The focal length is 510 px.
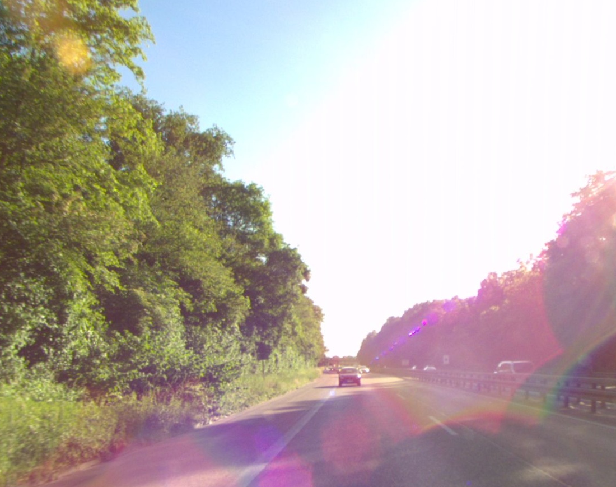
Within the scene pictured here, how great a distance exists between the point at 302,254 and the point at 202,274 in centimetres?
1765

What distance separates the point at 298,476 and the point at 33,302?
9.22 metres

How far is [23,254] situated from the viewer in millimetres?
13599

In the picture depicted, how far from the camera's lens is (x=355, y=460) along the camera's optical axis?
8287 millimetres

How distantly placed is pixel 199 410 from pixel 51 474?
25.1 feet

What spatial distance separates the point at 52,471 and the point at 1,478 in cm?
92

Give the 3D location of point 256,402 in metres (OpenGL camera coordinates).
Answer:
(-2.59, -7.02, -22.16)

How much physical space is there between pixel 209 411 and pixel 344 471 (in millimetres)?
9061

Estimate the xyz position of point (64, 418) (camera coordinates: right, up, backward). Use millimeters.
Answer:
(-4596, -3235, -9394)

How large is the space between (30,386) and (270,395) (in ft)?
47.5

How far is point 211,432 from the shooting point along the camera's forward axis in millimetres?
13412

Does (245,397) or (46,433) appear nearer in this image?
(46,433)

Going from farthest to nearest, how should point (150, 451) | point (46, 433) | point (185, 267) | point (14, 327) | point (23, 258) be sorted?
1. point (185, 267)
2. point (23, 258)
3. point (14, 327)
4. point (150, 451)
5. point (46, 433)

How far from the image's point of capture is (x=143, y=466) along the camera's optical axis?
8.74 m

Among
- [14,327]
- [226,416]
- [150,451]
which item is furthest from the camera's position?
[226,416]

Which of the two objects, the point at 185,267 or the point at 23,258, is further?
the point at 185,267

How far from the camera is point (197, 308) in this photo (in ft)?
87.3

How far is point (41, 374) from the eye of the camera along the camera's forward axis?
43.4 feet

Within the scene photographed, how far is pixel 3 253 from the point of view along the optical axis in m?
13.2

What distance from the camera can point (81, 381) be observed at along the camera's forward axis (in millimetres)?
14449

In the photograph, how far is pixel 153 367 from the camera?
15.8 meters

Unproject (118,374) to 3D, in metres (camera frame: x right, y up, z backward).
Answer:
(-5.75, -3.89, -15.21)

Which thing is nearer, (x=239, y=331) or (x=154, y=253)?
(x=154, y=253)
